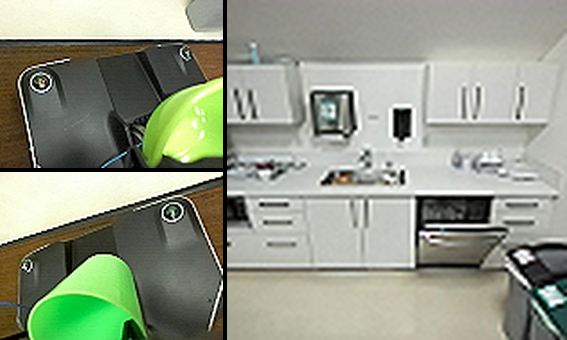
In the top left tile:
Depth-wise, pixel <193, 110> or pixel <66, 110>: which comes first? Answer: Pixel <193, 110>.
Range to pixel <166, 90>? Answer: 553 mm.
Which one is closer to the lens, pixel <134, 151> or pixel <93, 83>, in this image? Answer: Pixel <134, 151>.
